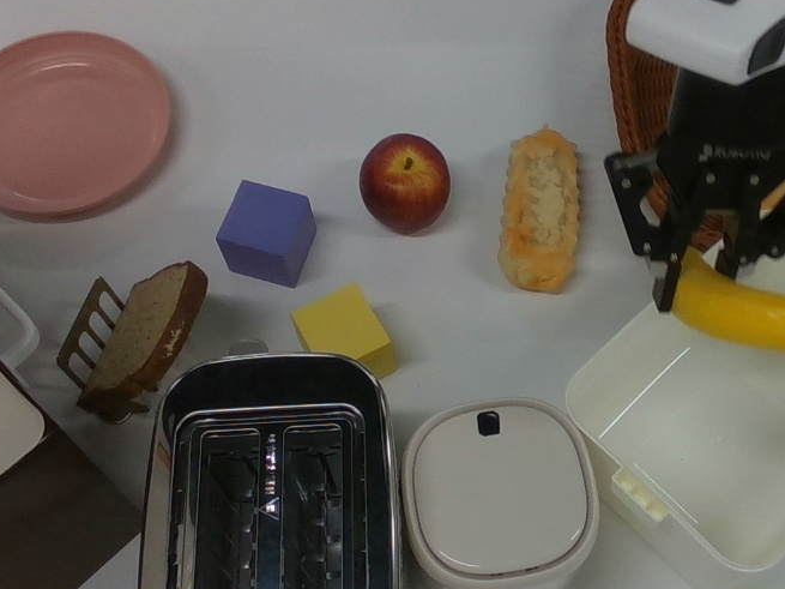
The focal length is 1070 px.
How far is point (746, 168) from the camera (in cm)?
60.2
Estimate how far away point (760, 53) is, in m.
0.49
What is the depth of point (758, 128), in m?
0.56
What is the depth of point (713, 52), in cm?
48.6
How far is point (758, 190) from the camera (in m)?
0.60
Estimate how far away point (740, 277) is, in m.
0.66
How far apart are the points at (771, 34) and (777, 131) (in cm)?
7.7
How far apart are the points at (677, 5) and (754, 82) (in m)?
0.07
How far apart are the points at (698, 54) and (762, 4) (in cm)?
3.9
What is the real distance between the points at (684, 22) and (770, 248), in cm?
18.8
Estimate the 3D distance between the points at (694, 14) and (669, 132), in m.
0.10
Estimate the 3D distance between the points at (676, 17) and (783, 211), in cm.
18.1
